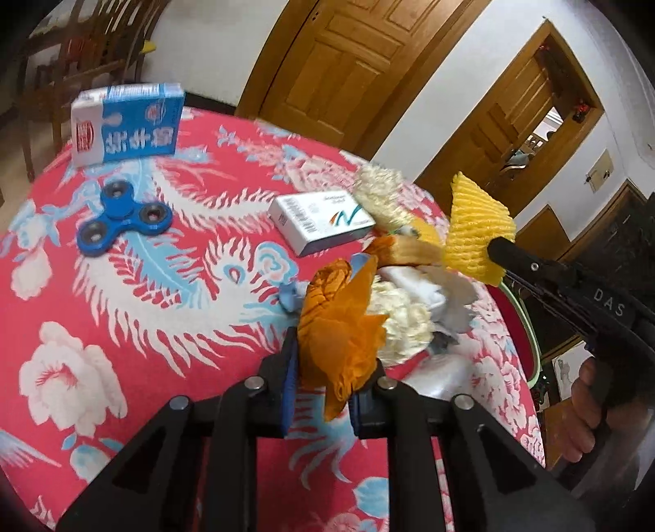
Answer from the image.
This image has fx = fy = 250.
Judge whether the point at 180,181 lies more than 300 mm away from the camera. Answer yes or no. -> no
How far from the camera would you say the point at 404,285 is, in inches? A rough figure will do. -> I'd estimate 7 in.
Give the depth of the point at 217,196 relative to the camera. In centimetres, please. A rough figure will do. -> Roughly 19 cm from the viewpoint.
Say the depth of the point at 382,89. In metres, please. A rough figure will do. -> I'd say 1.38 m.
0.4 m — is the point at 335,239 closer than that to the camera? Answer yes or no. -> yes
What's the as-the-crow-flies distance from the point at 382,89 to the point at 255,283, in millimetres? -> My estimate is 1816 mm.
